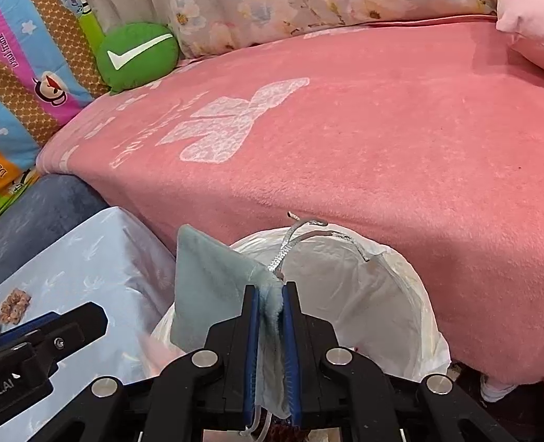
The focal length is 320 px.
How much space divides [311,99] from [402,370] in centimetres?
40.9

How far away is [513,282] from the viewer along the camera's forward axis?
223mm

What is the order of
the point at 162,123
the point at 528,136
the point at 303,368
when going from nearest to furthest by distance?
1. the point at 303,368
2. the point at 528,136
3. the point at 162,123

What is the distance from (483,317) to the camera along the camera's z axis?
0.265 m

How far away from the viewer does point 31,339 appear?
0.093 meters

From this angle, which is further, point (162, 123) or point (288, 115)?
point (162, 123)

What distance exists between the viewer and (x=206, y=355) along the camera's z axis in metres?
0.078

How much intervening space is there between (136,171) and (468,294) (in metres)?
0.523

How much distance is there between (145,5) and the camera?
3.340 ft

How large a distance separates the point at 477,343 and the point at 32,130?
4.462 ft

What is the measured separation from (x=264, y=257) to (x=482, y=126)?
0.294 meters

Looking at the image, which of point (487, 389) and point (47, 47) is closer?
point (487, 389)

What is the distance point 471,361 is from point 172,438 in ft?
1.265

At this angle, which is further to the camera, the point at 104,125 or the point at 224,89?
the point at 104,125

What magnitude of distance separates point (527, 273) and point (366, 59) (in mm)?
491

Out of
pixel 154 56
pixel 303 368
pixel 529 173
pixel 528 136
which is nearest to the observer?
pixel 303 368

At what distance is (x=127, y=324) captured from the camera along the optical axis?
32.5cm

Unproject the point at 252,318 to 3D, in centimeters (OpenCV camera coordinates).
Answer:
(-0.6, 3.1, 9.9)

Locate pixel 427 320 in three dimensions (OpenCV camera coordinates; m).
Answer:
(0.114, 0.073, 0.211)

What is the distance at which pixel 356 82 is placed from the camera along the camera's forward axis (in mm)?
487

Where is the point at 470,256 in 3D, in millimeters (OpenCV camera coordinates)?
(173, 31, 243)

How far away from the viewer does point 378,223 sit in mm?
288

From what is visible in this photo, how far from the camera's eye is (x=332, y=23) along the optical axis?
31.43 inches
